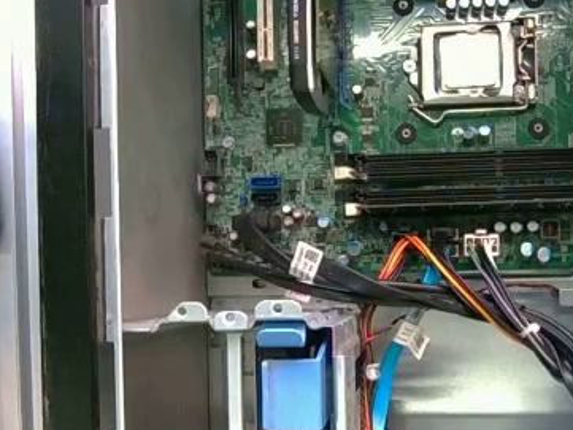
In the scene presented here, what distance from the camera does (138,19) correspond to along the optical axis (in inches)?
12.32

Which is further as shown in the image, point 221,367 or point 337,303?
point 221,367

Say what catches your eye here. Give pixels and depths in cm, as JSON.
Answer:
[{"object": "disk", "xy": [291, 376], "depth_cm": 22.6}]

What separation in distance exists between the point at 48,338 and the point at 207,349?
0.561ft

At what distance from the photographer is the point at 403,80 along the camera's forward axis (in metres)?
0.37

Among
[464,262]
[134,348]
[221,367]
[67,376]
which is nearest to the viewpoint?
[67,376]

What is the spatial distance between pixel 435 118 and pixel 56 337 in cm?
23.7

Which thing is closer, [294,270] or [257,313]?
[257,313]

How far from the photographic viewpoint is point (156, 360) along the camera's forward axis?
0.32 meters

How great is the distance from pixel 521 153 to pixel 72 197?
236mm

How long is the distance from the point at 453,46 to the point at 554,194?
0.337ft

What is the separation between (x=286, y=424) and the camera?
8.84 inches

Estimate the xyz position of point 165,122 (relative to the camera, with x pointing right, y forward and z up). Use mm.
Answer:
(-61, 341, 46)

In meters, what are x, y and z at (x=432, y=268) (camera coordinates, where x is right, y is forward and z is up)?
(0.076, 0.318, -0.028)

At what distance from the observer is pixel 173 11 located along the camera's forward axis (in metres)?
0.36

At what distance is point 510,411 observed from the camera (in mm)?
353

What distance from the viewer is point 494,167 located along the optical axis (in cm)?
34.6

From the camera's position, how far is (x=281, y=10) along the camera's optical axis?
1.269 ft
